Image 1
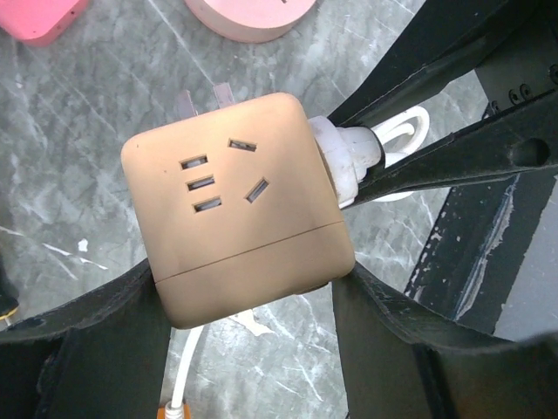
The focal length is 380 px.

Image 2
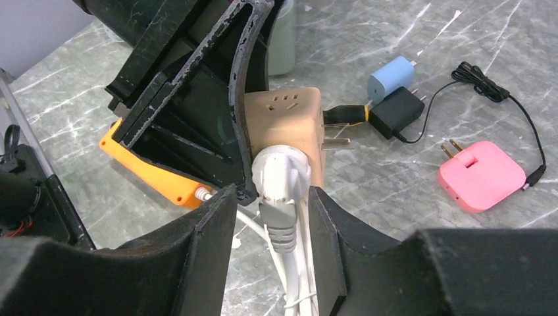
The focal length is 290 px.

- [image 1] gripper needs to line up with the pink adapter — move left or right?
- Left.
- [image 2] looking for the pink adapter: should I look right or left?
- Right.
